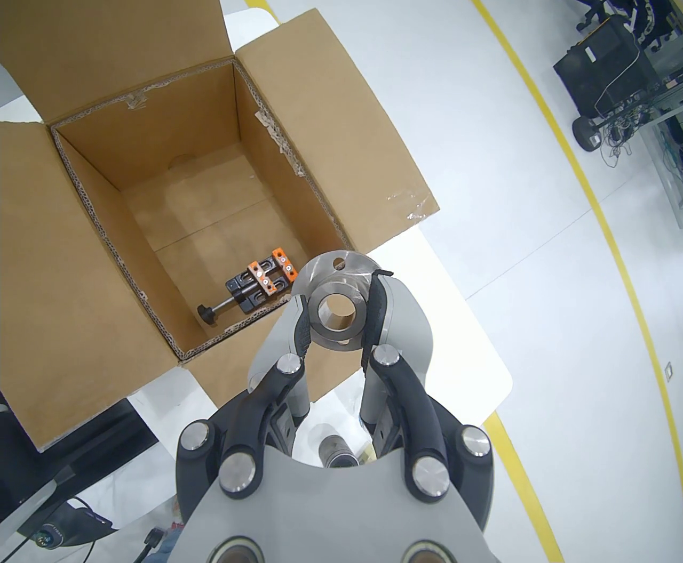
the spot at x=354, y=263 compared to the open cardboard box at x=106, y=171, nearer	spot at x=354, y=263
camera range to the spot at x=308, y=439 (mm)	438
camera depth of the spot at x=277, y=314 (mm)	293
